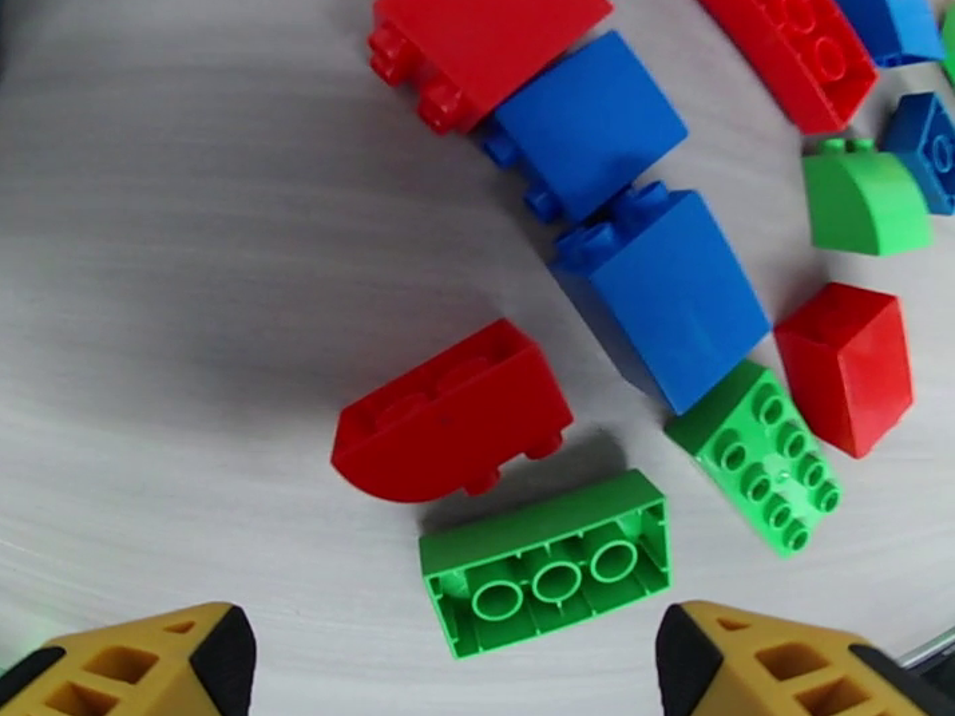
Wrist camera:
(1) Imagine a barrier running down the right edge of the frame. Which would be nearer to it sideways, the curved green brick @ (867, 204) or the large blue brick @ (656, 280)?
Solution: the curved green brick
(2) Which half of the photo could be discarded by mistake without losing the curved green brick @ (867, 204), left or right?
Solution: left
